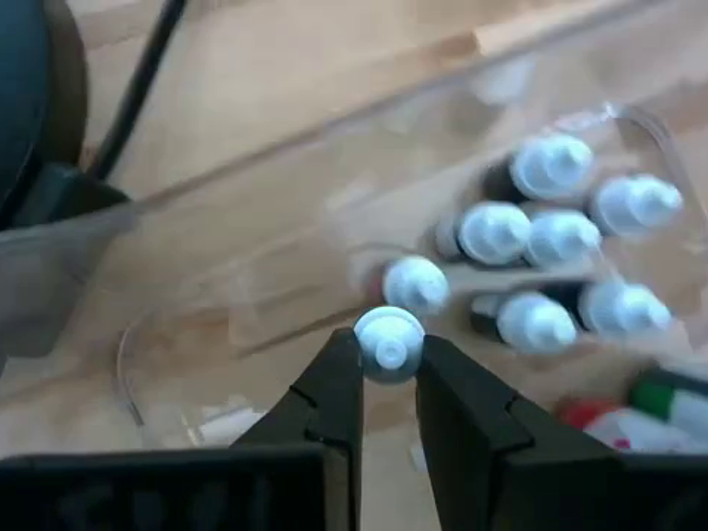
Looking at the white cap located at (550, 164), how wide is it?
2.4cm.
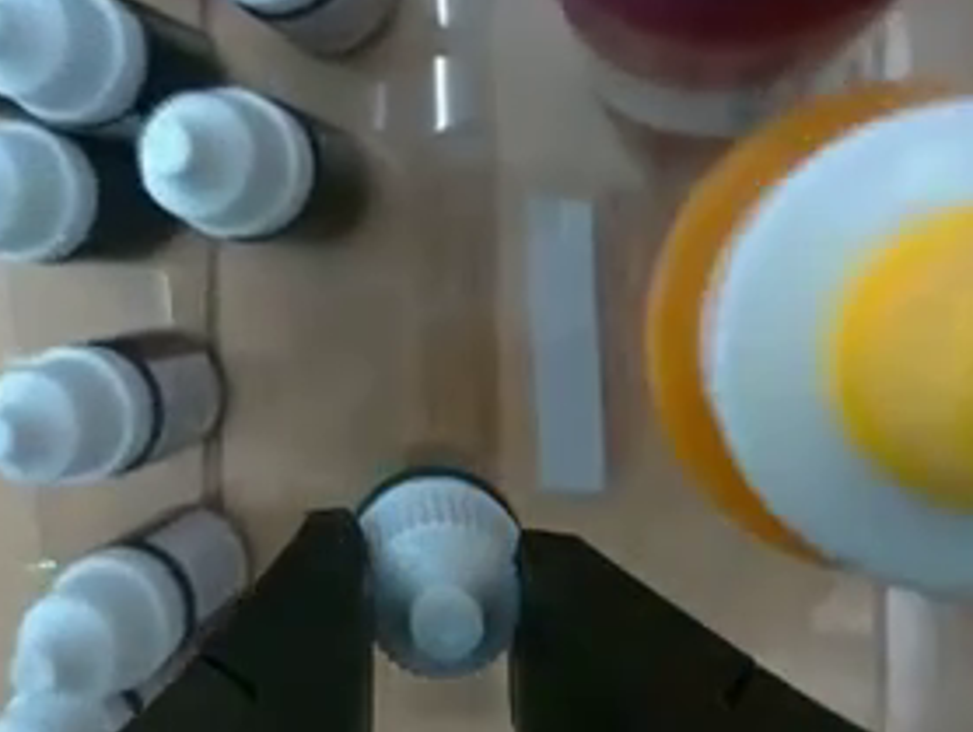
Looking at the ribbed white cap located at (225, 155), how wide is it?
2.2cm.
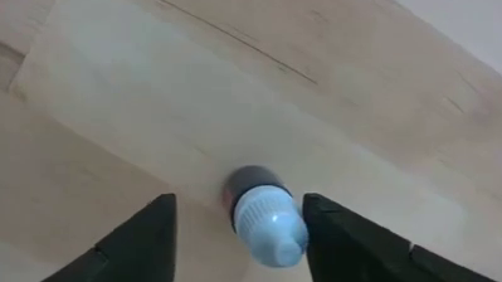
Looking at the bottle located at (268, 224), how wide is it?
1.9cm.
